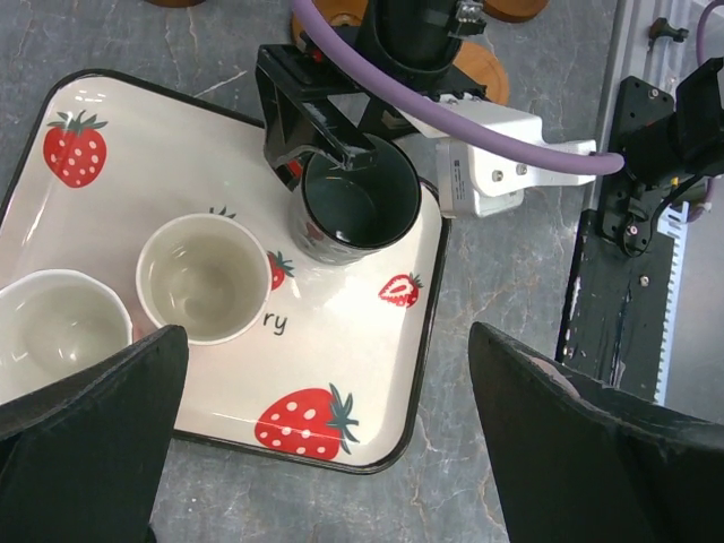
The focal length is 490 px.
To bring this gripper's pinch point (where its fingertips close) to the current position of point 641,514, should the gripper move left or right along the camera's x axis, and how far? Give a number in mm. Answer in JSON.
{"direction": "right", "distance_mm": 50}

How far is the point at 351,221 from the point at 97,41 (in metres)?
0.265

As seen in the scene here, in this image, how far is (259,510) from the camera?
1.251ft

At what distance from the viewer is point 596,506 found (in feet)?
0.262

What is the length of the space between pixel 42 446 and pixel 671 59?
28.85 inches

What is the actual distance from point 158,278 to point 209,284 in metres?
0.061

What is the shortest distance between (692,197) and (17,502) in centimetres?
67.8

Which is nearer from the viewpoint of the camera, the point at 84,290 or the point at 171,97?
the point at 84,290

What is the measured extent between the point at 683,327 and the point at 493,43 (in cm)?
36.7

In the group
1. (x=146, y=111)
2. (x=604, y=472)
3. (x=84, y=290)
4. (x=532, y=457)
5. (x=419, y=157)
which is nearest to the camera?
(x=604, y=472)

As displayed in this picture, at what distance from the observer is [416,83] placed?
269 millimetres

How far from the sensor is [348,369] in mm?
420

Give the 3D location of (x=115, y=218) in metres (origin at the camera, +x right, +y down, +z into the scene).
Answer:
(-0.198, -0.042, 0.380)

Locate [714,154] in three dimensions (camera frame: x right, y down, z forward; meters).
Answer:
(0.311, -0.104, 0.450)

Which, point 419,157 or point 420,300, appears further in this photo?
point 419,157

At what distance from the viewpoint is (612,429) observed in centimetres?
7.6

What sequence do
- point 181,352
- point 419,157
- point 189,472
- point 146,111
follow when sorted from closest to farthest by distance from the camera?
point 181,352, point 189,472, point 146,111, point 419,157

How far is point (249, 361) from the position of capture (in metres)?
0.394

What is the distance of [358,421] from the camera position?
0.415 m

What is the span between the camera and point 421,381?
425mm

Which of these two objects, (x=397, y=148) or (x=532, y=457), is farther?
(x=397, y=148)

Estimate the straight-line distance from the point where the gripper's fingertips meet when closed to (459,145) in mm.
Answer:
138

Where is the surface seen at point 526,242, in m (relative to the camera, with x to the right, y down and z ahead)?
(0.164, -0.029, 0.503)

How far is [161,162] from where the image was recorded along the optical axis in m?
0.397

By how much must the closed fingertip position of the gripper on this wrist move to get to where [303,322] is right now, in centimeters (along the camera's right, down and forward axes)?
(-3.9, 2.5, 26.5)

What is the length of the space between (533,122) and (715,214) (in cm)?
47.3

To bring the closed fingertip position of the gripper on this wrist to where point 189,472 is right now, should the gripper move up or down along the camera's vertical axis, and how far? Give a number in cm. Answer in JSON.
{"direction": "down", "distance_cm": 13.7}
